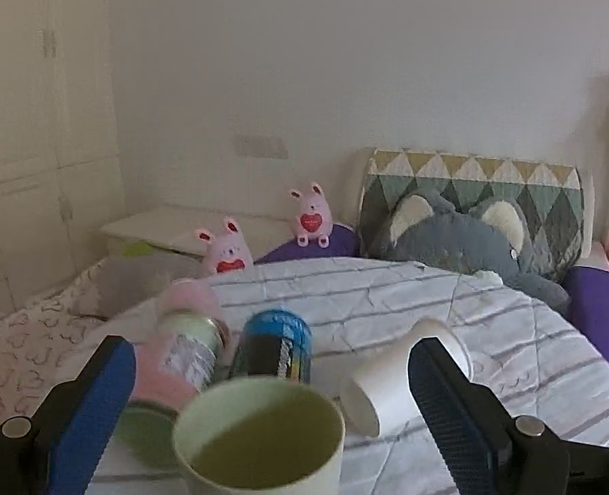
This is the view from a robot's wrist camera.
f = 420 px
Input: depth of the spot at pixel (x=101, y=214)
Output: around 203.0 cm
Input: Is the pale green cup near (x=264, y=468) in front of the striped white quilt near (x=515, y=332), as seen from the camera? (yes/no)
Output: yes
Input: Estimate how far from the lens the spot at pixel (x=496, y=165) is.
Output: around 111.7 cm
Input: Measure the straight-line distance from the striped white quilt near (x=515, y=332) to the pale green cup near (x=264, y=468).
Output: around 32.1 cm
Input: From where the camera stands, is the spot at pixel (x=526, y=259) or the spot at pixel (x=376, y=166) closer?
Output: the spot at pixel (x=526, y=259)
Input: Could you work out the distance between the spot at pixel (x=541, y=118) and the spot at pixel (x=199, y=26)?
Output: around 139.9 cm
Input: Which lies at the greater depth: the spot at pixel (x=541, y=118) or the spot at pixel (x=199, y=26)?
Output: the spot at pixel (x=199, y=26)
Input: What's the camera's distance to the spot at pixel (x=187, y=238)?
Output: around 153.0 cm
